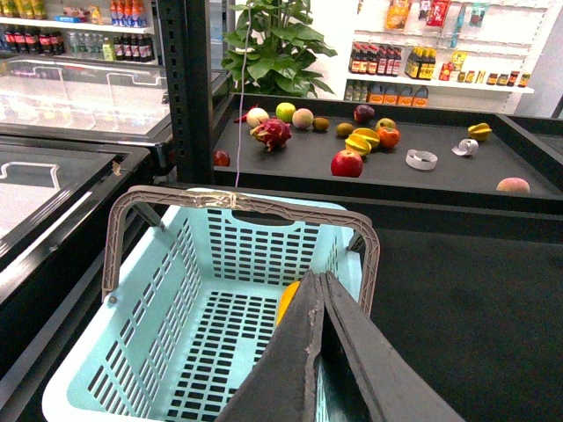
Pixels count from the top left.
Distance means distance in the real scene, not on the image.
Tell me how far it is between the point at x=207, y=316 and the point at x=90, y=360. 11.0 inches
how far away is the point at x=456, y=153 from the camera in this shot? 51.7 inches
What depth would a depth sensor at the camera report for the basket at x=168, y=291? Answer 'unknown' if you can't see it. 20.2 inches
